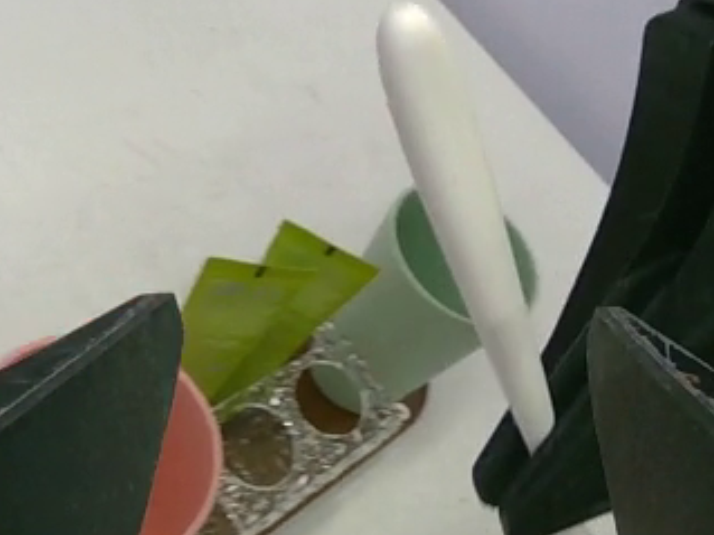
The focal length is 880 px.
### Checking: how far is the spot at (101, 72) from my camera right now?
60 centimetres.

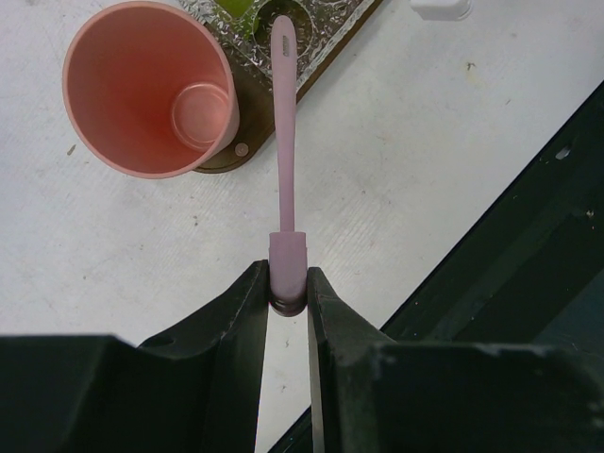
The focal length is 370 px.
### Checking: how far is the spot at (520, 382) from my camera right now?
3 centimetres.

